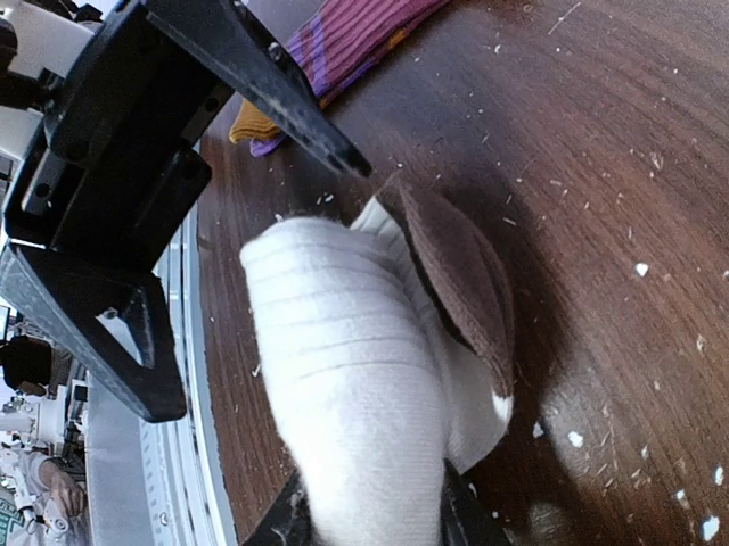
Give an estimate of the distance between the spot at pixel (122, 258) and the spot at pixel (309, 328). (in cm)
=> 10 centimetres
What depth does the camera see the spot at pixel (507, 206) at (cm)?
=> 10 centimetres.
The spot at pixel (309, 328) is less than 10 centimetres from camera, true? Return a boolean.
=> true
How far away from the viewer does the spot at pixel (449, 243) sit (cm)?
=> Around 10 centimetres.
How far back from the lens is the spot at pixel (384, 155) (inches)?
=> Maybe 6 inches.
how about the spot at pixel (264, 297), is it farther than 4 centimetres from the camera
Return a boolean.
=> true
